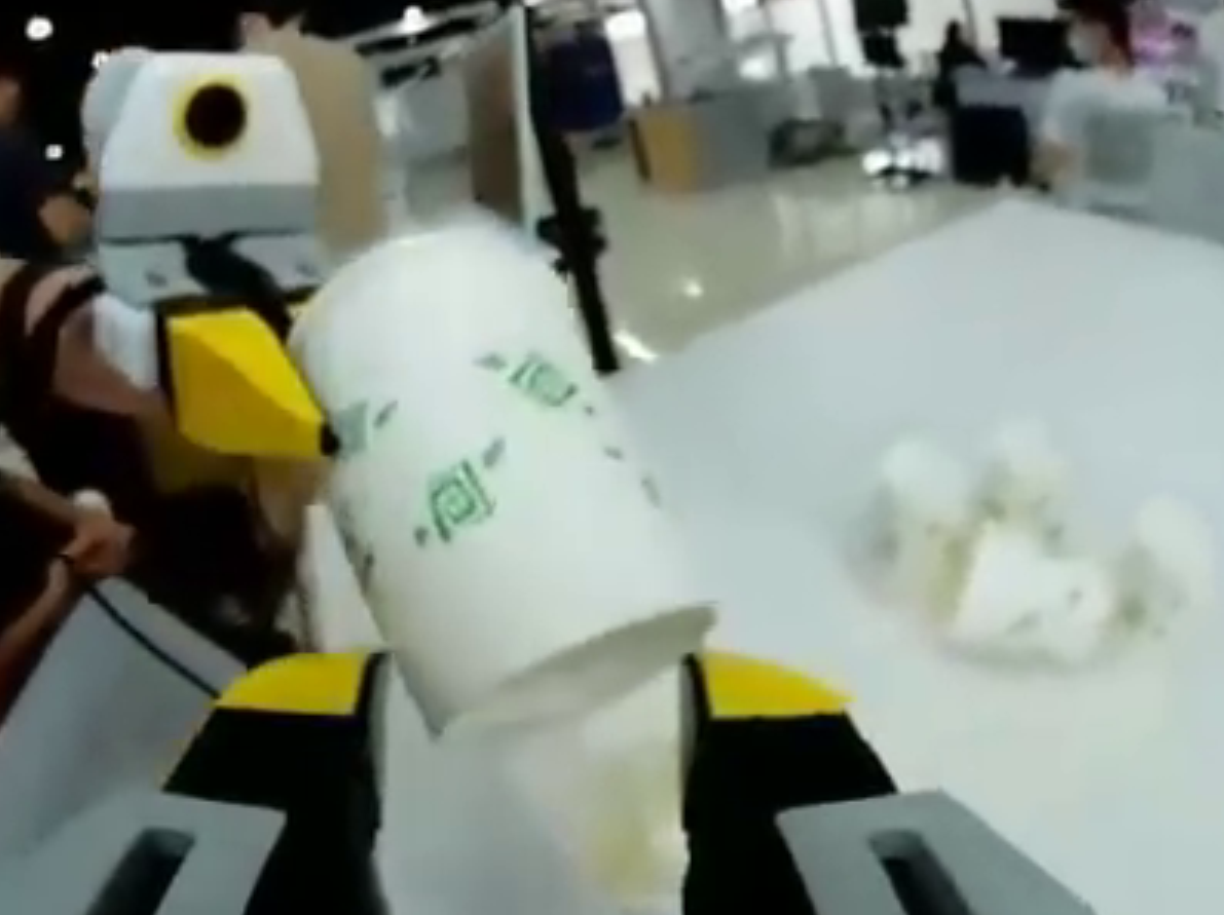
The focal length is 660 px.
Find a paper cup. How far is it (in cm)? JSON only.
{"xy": [510, 540], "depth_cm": 9.8}
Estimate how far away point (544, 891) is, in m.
0.225
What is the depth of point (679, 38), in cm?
514.5
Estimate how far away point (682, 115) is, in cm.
493.3
